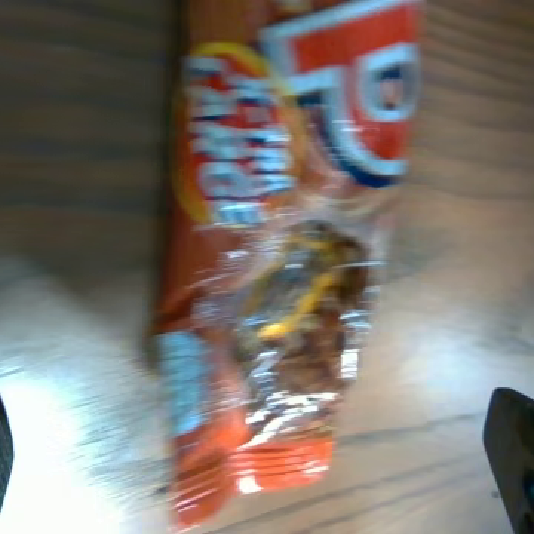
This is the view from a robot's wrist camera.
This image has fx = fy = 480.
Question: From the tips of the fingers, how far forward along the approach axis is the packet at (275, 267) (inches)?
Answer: 0.6 in

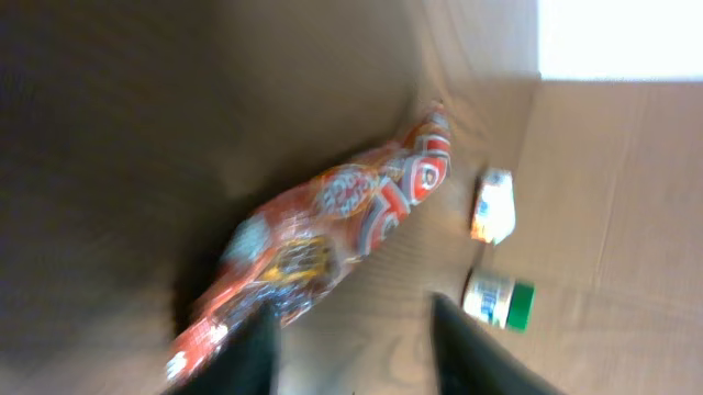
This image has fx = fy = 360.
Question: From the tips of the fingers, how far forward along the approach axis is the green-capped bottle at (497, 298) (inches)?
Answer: 12.0 in

